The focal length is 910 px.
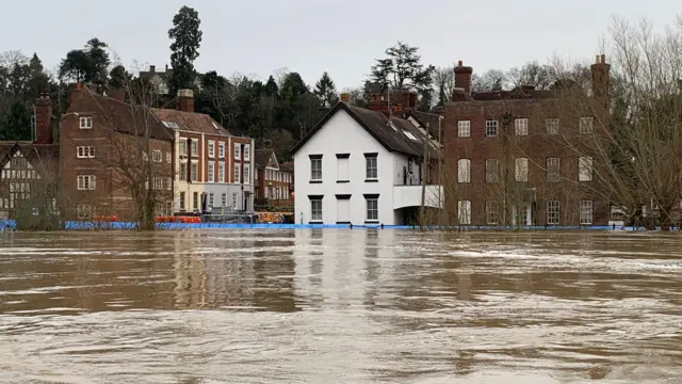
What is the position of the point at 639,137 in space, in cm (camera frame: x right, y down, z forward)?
(1466, -269, 4450)

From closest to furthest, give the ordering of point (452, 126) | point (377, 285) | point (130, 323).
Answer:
point (130, 323), point (377, 285), point (452, 126)

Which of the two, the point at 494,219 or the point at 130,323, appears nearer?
the point at 130,323

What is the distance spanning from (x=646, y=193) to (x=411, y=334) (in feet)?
127

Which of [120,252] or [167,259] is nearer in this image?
[167,259]

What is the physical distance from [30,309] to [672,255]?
16896mm

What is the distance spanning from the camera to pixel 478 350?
8.03m

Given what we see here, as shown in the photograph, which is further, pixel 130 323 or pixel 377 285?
pixel 377 285

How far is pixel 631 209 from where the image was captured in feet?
153

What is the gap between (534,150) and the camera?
195 feet

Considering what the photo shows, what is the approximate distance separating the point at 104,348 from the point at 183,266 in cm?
1070

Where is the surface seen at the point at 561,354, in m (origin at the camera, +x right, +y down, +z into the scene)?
(1.89, 1.40, 7.81)

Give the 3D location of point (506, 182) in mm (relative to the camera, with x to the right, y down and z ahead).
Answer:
(8760, -479, 47969)

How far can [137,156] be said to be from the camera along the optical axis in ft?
162

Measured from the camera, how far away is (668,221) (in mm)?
45031

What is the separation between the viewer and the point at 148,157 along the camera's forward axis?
48.2m

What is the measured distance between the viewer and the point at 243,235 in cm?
4231

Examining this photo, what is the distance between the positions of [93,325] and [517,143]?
169ft

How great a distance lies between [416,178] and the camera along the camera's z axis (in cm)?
6812

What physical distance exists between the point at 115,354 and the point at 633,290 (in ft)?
27.2

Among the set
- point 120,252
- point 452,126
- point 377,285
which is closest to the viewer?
point 377,285

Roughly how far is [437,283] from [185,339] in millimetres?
6767

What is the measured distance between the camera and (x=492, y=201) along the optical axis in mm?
49219
